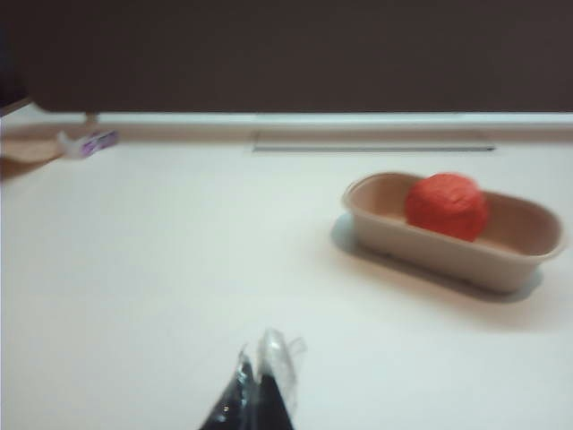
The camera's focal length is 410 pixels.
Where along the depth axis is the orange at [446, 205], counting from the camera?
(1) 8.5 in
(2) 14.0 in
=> (2)
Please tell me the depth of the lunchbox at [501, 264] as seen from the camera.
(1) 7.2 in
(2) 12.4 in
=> (2)
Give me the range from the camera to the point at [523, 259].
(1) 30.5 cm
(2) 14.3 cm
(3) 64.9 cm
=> (1)
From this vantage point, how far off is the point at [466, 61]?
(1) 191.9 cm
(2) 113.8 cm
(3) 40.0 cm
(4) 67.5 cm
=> (4)
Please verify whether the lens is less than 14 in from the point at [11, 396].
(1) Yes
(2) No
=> (1)
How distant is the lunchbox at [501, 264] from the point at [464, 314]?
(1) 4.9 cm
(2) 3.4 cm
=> (1)
